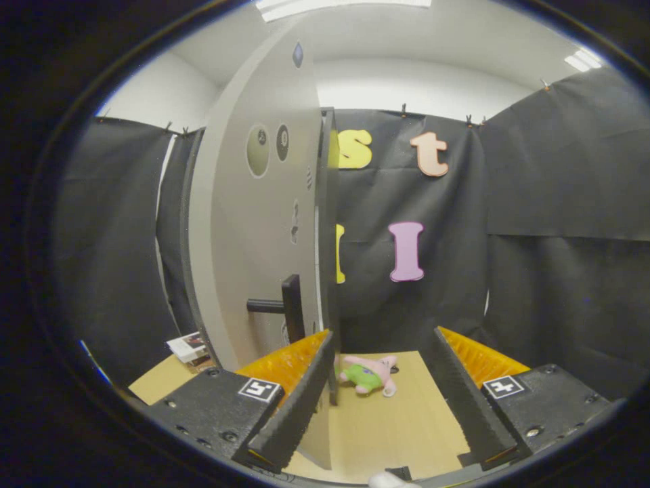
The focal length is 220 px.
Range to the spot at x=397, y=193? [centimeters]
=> 96.0 centimeters.
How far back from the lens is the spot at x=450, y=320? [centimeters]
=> Looks like 92.2 centimeters.
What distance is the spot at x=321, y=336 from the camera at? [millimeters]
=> 147 millimeters or so.
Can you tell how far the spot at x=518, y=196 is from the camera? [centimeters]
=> 61.4 centimeters, roughly.
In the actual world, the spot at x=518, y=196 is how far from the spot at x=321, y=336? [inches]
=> Somewhere around 38.0 inches.
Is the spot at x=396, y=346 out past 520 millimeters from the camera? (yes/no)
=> yes
